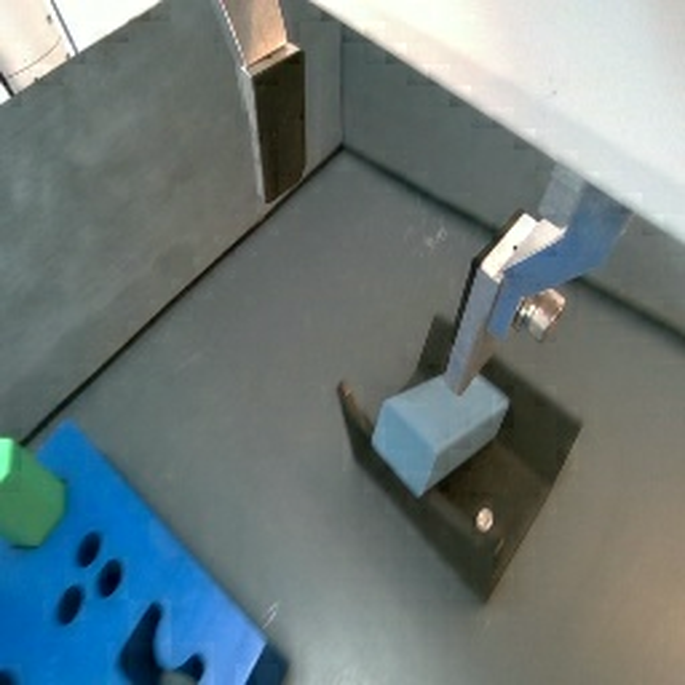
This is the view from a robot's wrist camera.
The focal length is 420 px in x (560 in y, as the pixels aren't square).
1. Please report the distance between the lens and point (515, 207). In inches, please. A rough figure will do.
16 in, roughly.
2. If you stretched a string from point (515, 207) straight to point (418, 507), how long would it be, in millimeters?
Roughly 250 mm.
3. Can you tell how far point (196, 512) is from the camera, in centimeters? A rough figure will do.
34 cm.
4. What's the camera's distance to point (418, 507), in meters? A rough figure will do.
Point (418, 507) sits about 0.27 m away.
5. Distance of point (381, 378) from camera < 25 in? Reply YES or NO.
YES
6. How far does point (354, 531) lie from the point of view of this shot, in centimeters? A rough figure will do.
30 cm or so.
